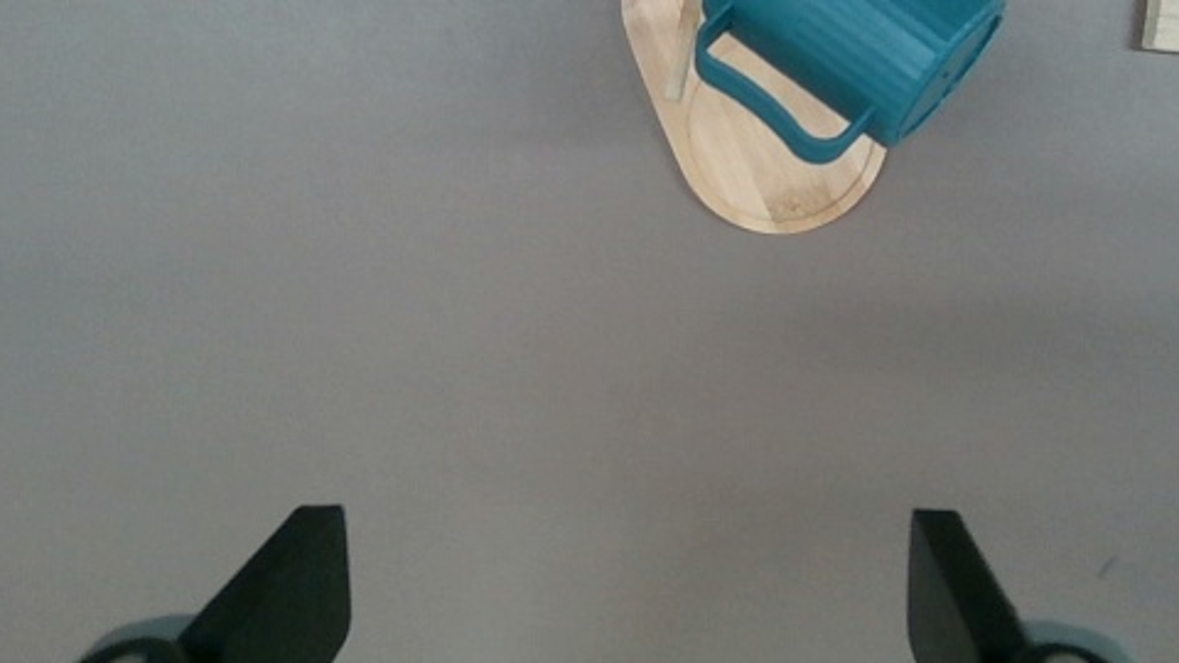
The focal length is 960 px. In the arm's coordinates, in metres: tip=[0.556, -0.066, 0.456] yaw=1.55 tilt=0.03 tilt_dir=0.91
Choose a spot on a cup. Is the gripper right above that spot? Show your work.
Cup: pixel (865, 13)
Where the gripper would land: (659, 229)
Offset right in the picture ≈ 0.083 m
Offset up in the picture ≈ 0.113 m
Picture right, in the arm's axes = (cos(yaw), sin(yaw)) = (cos(1.55), sin(1.55)) = (0.021, 1.000)
Picture up, in the arm's axes = (-sin(yaw), cos(yaw)) = (-1.000, 0.021)
Move = offset right × picture right + offset up × picture up = 0.083 × (0.021, 1.000) + 0.113 × (-1.000, 0.021) = (-0.111, 0.085) m
New position = tip + move = (0.556, -0.066) + (-0.111, 0.085) = (0.445, 0.019) m
Length of the move = √((-0.111)² + 0.085²) = 0.140 m
Lined up (within 0.02 m)? 0.140 ≥ 0.02, so no
